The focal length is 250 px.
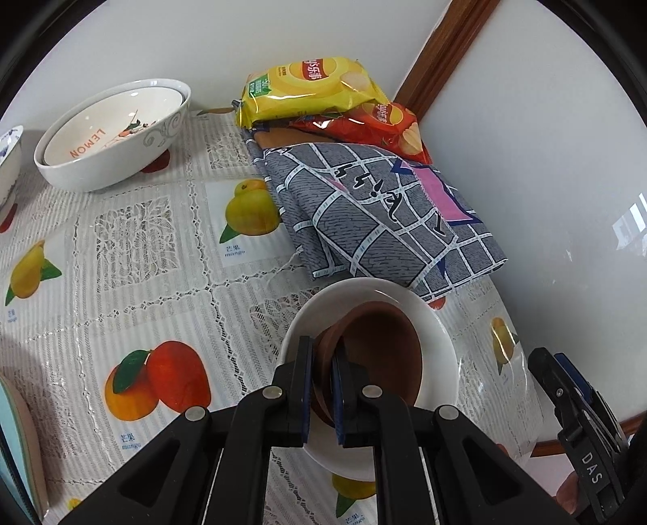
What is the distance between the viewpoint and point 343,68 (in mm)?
227

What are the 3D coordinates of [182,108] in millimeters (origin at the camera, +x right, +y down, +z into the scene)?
(-130, -165, 167)

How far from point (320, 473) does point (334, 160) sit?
0.900ft

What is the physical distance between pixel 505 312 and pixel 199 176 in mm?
430

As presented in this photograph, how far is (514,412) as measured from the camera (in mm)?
216

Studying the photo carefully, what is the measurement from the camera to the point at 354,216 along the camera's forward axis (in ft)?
0.560

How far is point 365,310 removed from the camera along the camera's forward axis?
0.118 m

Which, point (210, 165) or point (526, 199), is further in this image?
point (526, 199)

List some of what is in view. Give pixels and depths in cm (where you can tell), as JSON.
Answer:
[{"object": "white bowl", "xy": [441, 335], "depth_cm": 15.7}, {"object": "teal plate", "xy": [16, 436]}, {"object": "folded grey checked cloth", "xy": [376, 214]}, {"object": "blue-patterned bowl", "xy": [8, 162]}, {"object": "brown bowl", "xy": [380, 351], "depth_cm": 13.2}]

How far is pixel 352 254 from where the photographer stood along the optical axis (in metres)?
0.173

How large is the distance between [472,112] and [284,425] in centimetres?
55.0

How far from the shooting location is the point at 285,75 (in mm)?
233

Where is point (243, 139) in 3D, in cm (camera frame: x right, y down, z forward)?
(-9.6, -18.0, 26.9)

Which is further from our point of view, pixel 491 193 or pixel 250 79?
pixel 491 193

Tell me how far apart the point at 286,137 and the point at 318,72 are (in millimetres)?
100

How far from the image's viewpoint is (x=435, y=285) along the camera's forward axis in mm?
232

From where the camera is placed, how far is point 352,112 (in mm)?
278

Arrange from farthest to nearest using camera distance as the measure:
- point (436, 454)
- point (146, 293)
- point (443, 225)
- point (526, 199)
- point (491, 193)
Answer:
point (491, 193) → point (526, 199) → point (443, 225) → point (146, 293) → point (436, 454)
